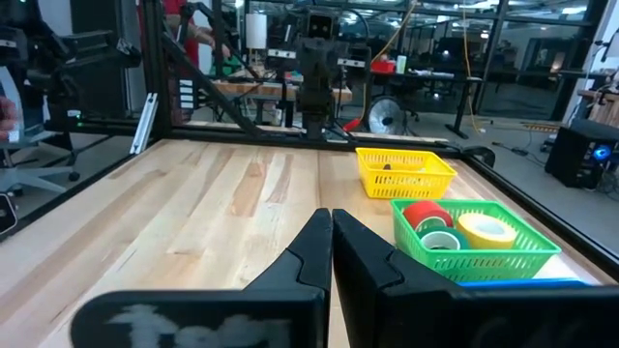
From the lens, the spot at pixel (588, 151) is about 2.74 metres away.
The spot at pixel (586, 198) and the spot at pixel (423, 218) differ in depth, and the closer of them is the spot at pixel (423, 218).
Taking depth into account, the spot at pixel (603, 182) and the spot at pixel (489, 109) are 2.06 metres apart.
The scene depth at the spot at pixel (603, 182) is 2.89 metres.
Of the spot at pixel (73, 217) and the spot at pixel (489, 109), the more remote from the camera is the spot at pixel (489, 109).
Measured in 3D, the distance from the spot at pixel (588, 151) to the spot at pixel (73, 217) is 3.64 metres.
